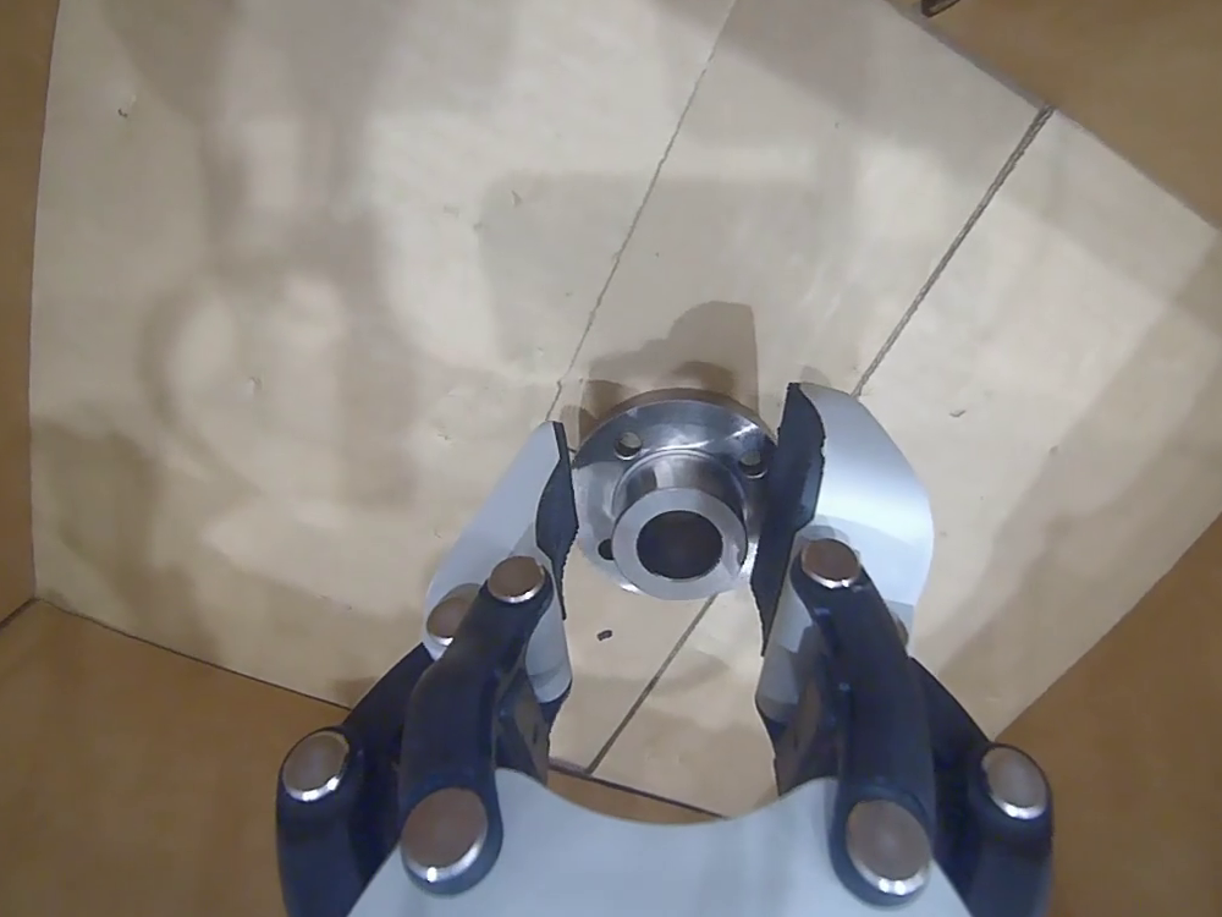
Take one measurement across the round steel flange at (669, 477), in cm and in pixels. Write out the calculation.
Actual size ≈ 4.5 cm
Edges: (652, 596), (682, 391)
Apparent size = √((682 − 652)² + (596 − 391)²) = 207 px
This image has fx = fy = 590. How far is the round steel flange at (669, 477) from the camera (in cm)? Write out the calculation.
Distance from the camera = focal length × actual size ÷ apparent size = 590 × 4.5 ÷ 207 = 12.8 cm
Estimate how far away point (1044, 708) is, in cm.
17.7
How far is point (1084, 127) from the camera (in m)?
0.109
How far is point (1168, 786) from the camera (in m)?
0.139
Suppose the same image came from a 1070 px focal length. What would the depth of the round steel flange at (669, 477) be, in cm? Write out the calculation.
Distance from the camera = focal length × actual size ÷ apparent size = 1070 × 4.5 ÷ 207 = 23.3 cm
